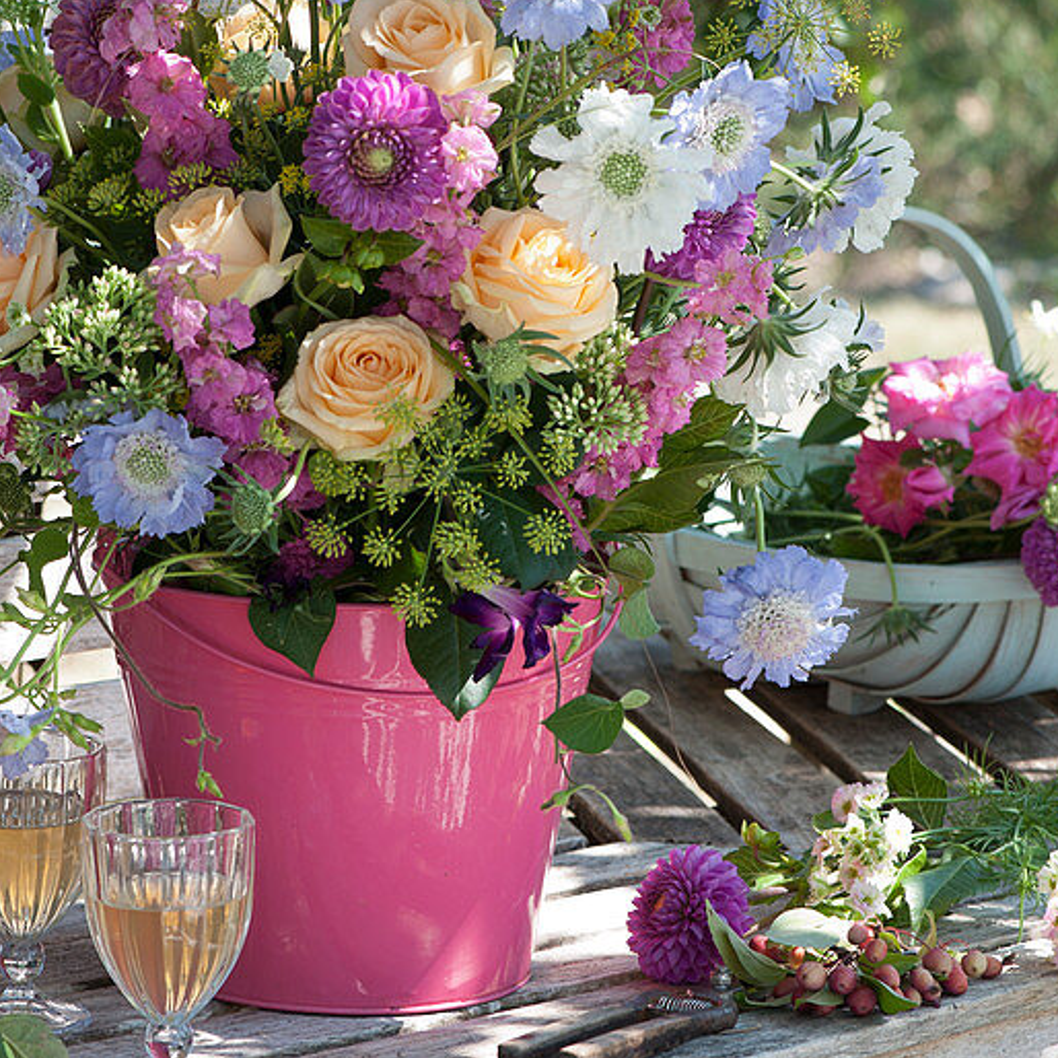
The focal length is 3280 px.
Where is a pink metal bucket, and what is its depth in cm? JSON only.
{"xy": [359, 801], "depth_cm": 156.0}
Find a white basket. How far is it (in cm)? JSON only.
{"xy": [945, 600], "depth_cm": 192.0}
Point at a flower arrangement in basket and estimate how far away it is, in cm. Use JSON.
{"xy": [962, 530], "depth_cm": 197.8}
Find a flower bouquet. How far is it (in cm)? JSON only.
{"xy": [330, 299], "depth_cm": 149.6}
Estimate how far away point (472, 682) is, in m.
1.527
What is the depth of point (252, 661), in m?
1.551
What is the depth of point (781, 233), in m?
1.595
